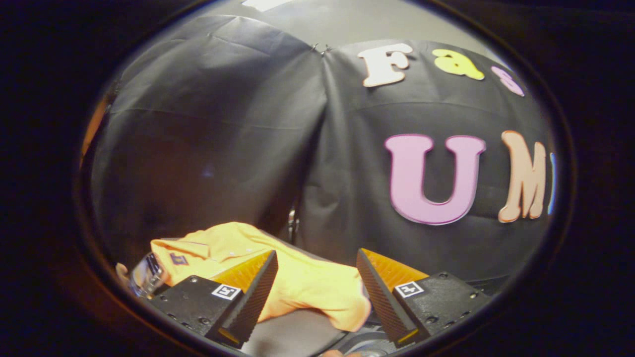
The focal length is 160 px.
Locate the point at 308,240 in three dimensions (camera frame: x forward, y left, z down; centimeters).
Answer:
(68.1, 5.9, 28.0)

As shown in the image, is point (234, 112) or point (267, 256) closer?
point (267, 256)

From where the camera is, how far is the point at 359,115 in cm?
52.8

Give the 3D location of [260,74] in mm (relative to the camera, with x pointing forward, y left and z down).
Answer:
(479, 253, -518)

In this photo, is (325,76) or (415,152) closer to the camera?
(415,152)

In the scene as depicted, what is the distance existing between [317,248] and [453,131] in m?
0.698

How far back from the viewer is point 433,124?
350 mm

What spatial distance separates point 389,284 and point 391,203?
398 mm

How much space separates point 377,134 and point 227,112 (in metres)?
0.522

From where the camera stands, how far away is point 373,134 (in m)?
0.489

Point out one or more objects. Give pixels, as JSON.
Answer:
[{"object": "orange polo shirt", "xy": [297, 277]}]

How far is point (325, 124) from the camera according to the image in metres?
0.640

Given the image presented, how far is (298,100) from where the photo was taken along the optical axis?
1.969ft

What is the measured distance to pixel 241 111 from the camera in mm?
480

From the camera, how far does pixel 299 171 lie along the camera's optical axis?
0.673 metres

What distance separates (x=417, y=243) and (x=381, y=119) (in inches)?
17.77

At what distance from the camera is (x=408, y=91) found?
1.284 feet

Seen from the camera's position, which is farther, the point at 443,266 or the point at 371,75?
the point at 371,75
